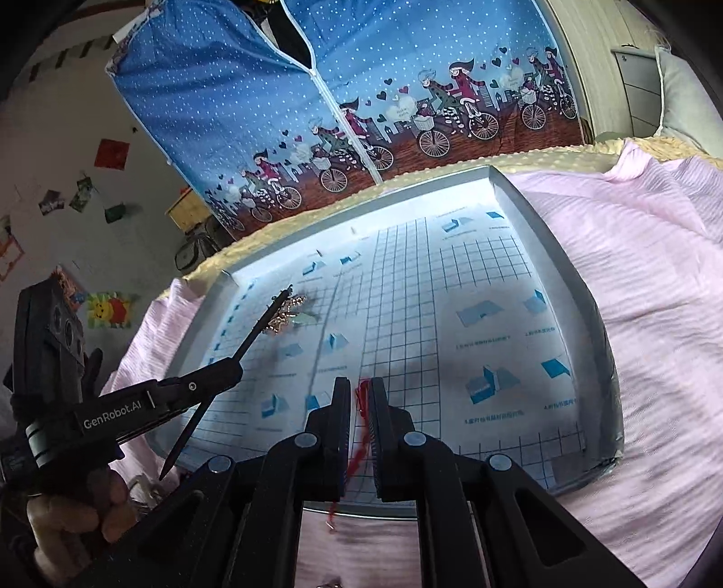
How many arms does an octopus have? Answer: An octopus has eight arms.
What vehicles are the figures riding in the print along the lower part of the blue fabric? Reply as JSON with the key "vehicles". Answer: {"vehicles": "bicycles"}
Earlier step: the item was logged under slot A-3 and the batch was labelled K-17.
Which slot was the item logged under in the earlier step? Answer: Slot A-3
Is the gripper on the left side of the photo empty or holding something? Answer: Holding something
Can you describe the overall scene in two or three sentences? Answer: A large pale tray lined with printed sheeting rests on pink fabric in a room. Black gripper jaws reach in from the bottom, and a hand-held gripper on the left grasps a dark stick with a gold ornament at its end. Behind the tray are a decorated blue fabric cover and a wall with small pictures on it.
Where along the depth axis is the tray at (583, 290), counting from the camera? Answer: 9.7 cm.
